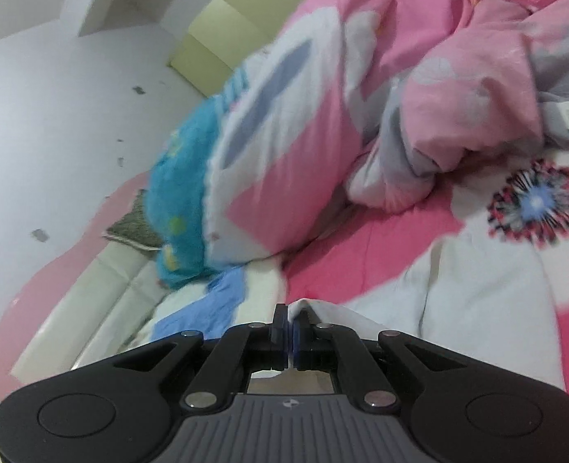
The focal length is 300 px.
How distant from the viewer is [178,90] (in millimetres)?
1922

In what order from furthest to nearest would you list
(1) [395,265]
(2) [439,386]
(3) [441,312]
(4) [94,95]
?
(4) [94,95]
(1) [395,265]
(3) [441,312]
(2) [439,386]

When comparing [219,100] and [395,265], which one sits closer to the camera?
[395,265]

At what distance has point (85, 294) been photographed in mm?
972

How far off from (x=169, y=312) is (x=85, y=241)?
69.5 cm

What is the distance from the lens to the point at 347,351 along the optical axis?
7.7 centimetres

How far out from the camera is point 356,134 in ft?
1.379

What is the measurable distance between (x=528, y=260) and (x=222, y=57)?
2061 mm

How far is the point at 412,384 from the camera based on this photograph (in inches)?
2.39

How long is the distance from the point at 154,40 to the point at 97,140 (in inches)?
48.06

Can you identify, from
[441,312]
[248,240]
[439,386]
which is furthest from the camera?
[248,240]

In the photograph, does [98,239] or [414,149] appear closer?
[414,149]

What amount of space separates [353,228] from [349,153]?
13.1cm

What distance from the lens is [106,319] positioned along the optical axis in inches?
38.28

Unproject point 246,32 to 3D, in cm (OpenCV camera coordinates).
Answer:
(-24.8, -126.3, 163.9)

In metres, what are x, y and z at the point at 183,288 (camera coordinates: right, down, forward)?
(-0.263, 0.146, 0.761)

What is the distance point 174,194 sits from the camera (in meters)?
0.608

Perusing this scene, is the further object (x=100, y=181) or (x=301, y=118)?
(x=100, y=181)

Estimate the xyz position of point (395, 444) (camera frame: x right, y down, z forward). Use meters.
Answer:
(0.019, 0.037, 0.041)

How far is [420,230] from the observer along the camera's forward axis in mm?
360

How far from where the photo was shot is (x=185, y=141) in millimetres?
621

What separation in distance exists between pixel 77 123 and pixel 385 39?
1.588 metres

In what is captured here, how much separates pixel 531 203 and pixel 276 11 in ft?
6.152
